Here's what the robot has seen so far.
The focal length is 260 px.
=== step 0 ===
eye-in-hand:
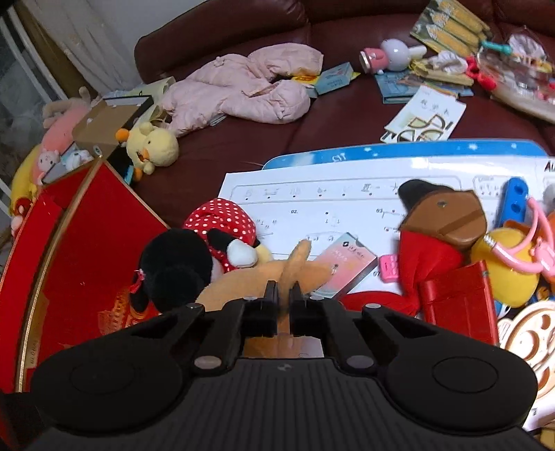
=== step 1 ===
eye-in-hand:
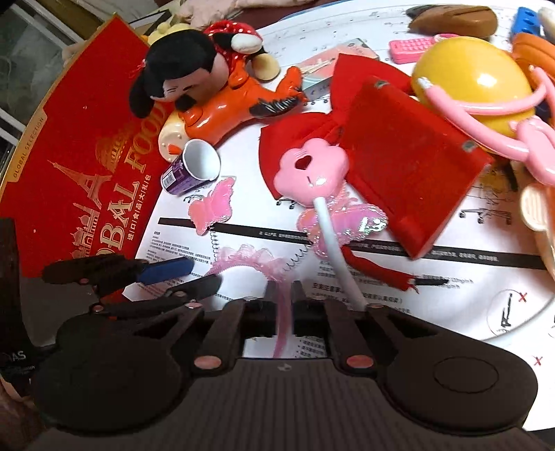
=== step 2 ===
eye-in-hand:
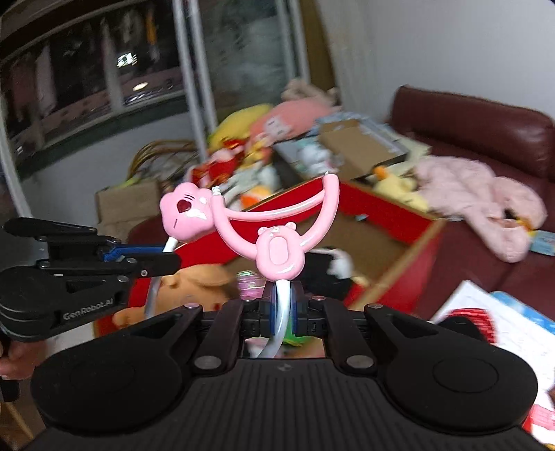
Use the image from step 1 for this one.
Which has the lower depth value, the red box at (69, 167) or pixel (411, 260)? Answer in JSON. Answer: {"answer": "pixel (411, 260)"}
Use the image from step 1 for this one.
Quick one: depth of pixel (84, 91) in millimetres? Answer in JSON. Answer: {"answer_mm": 229}
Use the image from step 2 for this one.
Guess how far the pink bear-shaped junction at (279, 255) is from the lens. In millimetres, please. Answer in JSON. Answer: {"answer_mm": 122}
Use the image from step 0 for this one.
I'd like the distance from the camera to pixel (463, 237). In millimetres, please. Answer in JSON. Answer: {"answer_mm": 255}
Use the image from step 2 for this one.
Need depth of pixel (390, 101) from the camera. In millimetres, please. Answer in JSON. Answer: {"answer_mm": 1482}
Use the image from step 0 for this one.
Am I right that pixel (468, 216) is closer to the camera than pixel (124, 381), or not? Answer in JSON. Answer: {"answer": false}
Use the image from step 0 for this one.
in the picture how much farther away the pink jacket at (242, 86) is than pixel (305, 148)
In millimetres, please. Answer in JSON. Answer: {"answer_mm": 172}
